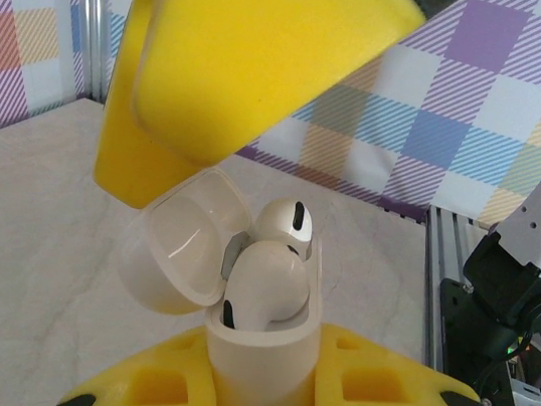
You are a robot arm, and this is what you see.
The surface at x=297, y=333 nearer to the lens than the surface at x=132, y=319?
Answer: yep
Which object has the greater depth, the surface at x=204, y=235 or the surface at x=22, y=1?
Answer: the surface at x=22, y=1
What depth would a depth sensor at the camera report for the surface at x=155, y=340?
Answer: 38.9cm
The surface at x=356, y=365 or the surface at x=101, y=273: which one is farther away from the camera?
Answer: the surface at x=101, y=273
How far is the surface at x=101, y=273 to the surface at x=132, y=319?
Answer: 7.4cm
